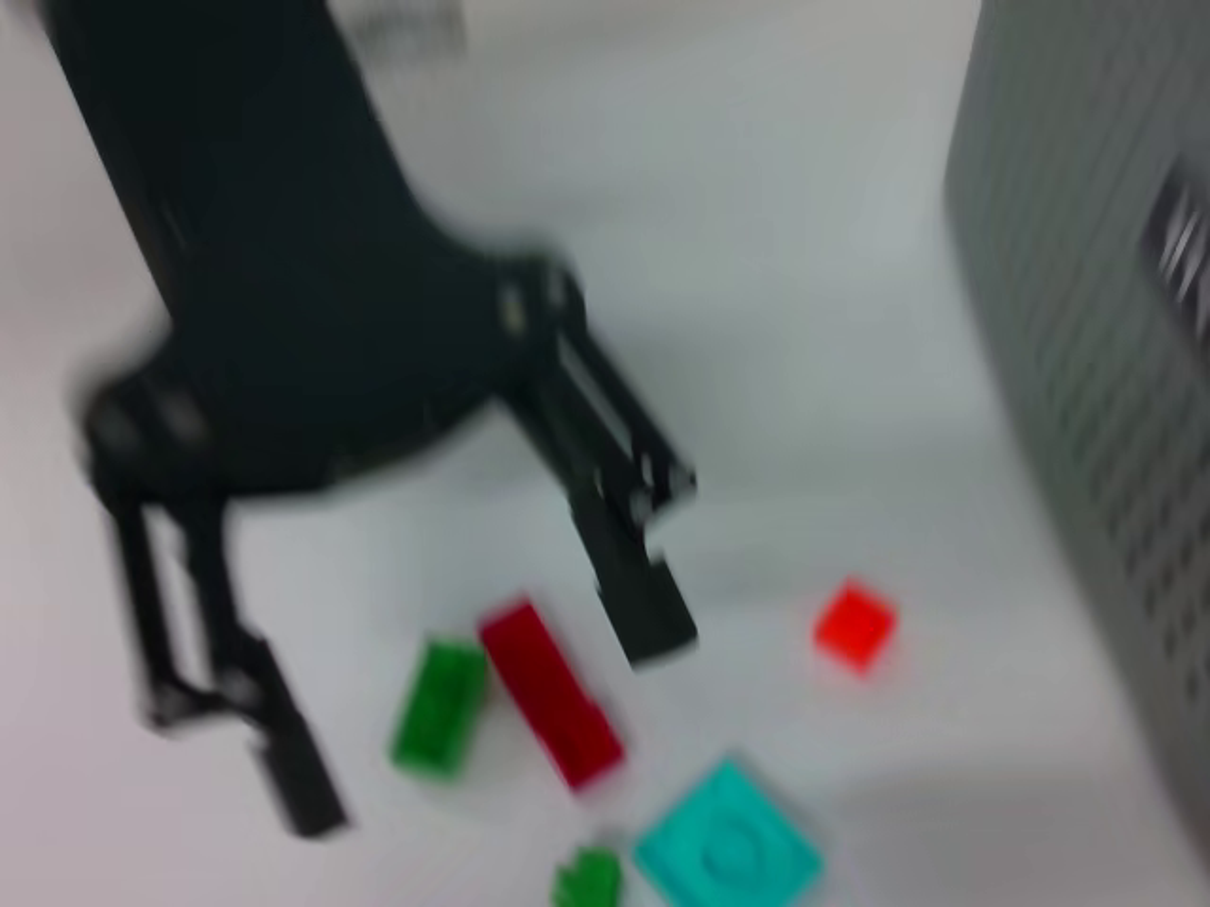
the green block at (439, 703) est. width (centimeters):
1.8
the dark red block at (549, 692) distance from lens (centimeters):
28.8
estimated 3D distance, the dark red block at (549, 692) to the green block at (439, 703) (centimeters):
2.7
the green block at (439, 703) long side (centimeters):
3.4
